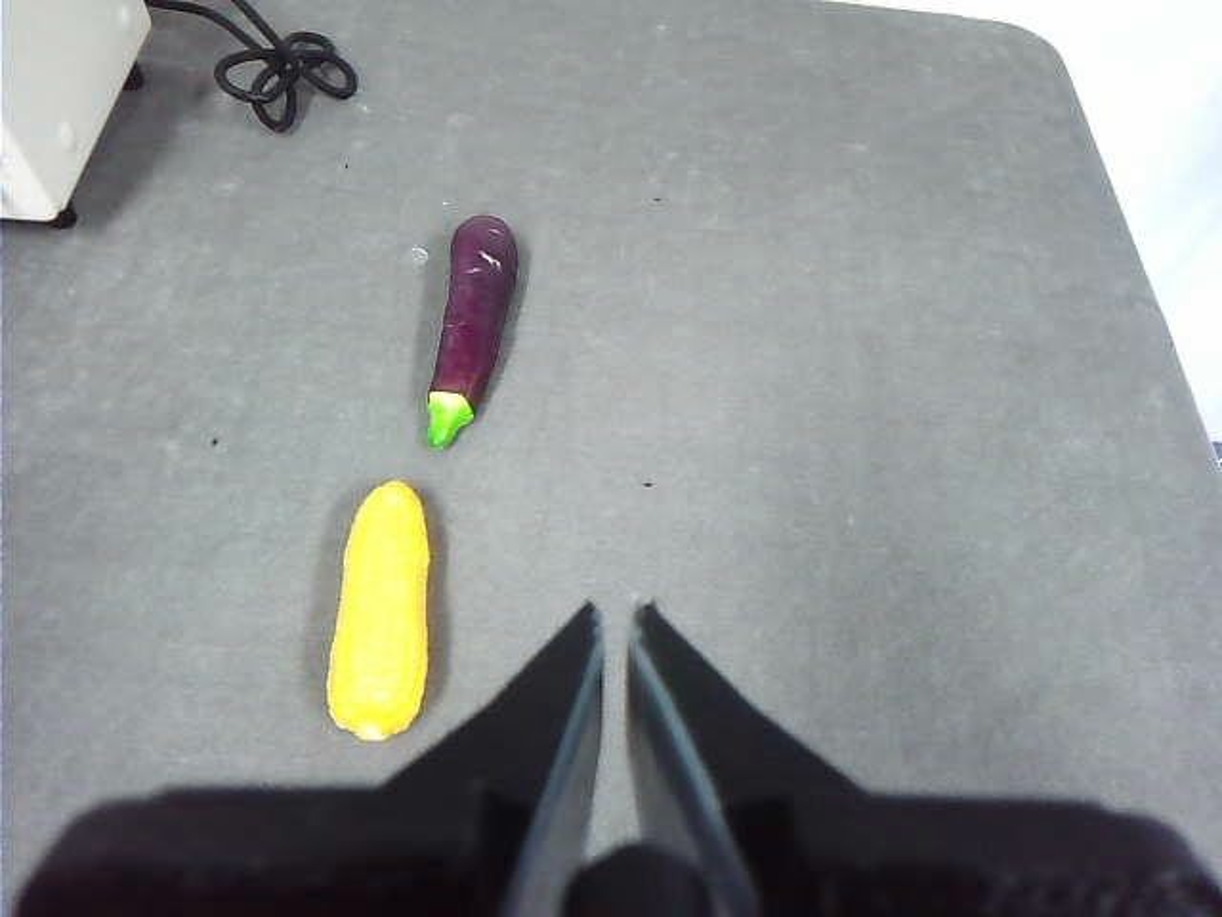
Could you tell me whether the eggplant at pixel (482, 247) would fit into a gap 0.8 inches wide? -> no
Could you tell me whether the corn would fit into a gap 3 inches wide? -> yes
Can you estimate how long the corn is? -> 5.1 inches
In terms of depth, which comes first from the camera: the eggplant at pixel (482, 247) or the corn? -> the corn
